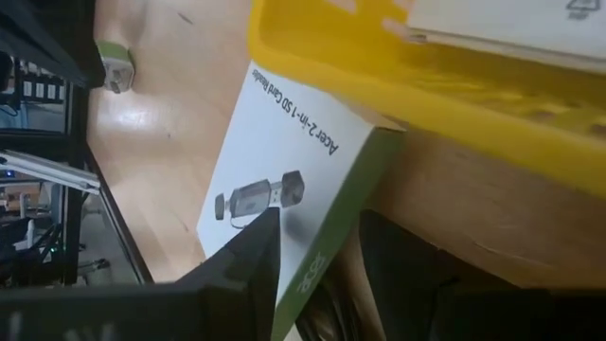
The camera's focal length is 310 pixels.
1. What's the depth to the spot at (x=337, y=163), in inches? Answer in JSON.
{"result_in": 3.6}
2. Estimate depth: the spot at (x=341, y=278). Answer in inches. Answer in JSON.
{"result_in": 4.8}
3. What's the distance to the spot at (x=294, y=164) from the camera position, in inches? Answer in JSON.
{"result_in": 4.1}
